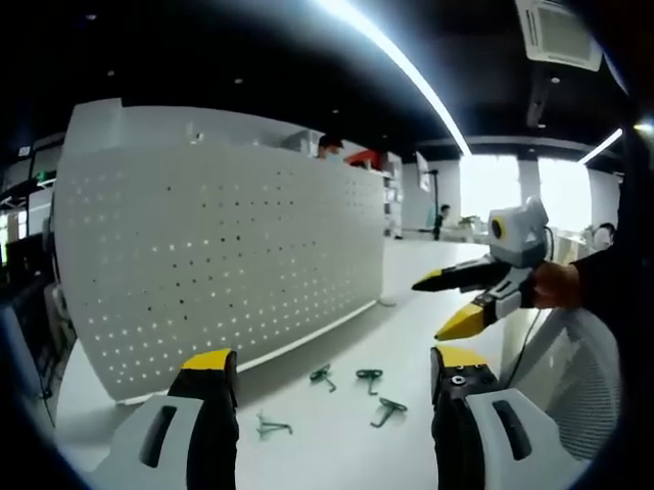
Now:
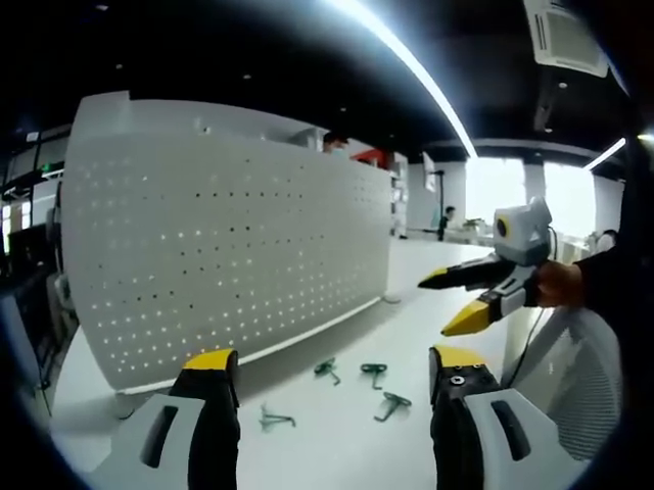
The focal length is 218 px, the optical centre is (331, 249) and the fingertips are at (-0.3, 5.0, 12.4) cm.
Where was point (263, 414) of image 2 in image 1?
[260, 422]
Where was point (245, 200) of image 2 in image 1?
[236, 209]
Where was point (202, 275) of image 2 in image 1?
[195, 286]
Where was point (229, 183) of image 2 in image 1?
[221, 192]
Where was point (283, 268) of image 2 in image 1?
[276, 277]
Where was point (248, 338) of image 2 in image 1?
[243, 347]
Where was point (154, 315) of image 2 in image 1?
[150, 328]
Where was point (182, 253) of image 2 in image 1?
[174, 265]
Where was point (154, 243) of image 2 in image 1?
[146, 256]
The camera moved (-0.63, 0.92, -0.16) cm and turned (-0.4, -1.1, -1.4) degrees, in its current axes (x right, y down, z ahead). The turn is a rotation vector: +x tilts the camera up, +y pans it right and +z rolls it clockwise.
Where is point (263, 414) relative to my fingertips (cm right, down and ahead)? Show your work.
Same point in image 1: (260, 422)
Lens distortion: too large to triangulate
Estimated depth ~ 21.8 cm
Right of the camera ~ -9.0 cm
Down from the camera ~ 22.0 cm
From the fingertips = (right, down, depth) - fingertips = (-9.0, 22.0, 21.8) - (-0.3, 5.0, 12.4) = (-8.7, 17.0, 9.4) cm
Would the fingertips close on that exact spot? no
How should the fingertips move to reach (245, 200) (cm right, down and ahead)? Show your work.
Same point in image 1: (236, 209)
Lens distortion: small
Corrected for the turn = (236, 209) rotated by (0.4, 1.1, 1.4) degrees = (242, 206)
Disparity in y = 206 - 200 = 6 px, too small to triangulate
Estimated depth ~ 30.2 cm
Right of the camera ~ -12.8 cm
Down from the camera ~ -7.4 cm
From the fingertips = (right, down, depth) - fingertips = (-12.8, -7.4, 30.2) - (-0.3, 5.0, 12.4) = (-12.5, -12.4, 17.8) cm
Would the fingertips close on that exact spot? no
